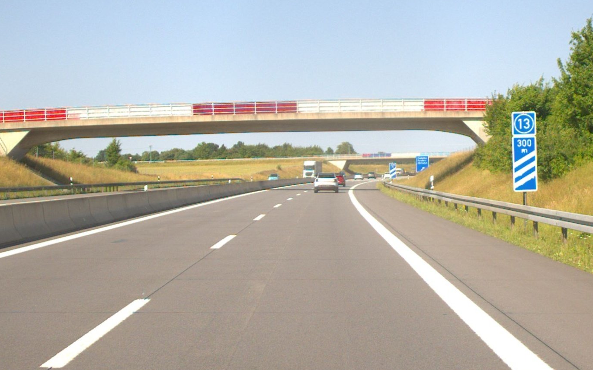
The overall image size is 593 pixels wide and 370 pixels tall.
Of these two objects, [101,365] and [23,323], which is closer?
[101,365]

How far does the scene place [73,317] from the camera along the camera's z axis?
1513 centimetres

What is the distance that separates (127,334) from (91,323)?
1.09m

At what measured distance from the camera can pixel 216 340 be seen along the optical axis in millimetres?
13381

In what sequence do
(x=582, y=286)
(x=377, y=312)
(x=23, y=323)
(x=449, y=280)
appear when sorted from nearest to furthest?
1. (x=23, y=323)
2. (x=377, y=312)
3. (x=582, y=286)
4. (x=449, y=280)

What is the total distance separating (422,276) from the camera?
69.1 feet

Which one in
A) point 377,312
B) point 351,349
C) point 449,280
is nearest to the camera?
point 351,349

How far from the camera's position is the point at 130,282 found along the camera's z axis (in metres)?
19.6

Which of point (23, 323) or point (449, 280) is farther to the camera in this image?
point (449, 280)

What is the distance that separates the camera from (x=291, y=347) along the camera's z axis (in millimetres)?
12682

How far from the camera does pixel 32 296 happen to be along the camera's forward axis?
17.8 meters

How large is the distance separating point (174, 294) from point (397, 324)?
4.26 metres

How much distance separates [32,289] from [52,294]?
33.3 inches

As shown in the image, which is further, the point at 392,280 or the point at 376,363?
the point at 392,280

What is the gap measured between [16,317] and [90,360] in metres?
3.49

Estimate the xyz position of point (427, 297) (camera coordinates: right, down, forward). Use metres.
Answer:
(1.56, 1.33, 17.62)

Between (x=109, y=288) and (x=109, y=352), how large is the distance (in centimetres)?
662

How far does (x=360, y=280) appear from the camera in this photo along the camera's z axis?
20.1 m

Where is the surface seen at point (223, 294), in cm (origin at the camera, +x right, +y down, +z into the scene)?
(-88, 133, 1808)

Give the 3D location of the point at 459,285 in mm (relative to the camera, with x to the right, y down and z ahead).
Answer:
(2139, 1316, 19425)

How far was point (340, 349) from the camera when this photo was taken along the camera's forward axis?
12.5m

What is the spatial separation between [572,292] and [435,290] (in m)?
1.72

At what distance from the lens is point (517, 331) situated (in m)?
13.9
